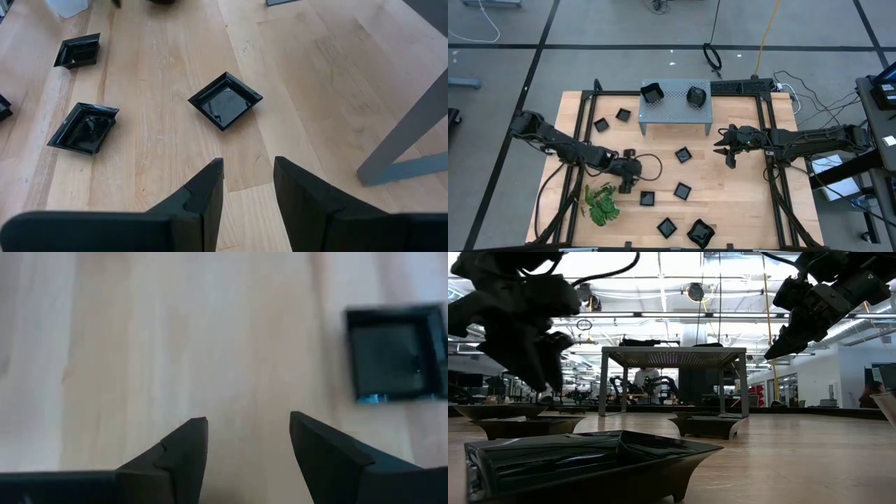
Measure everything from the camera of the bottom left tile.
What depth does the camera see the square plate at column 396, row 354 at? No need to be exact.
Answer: Approximately 14cm.
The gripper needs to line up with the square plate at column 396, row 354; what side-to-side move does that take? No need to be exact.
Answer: Right 10cm.
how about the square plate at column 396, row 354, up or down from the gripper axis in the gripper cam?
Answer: Up.
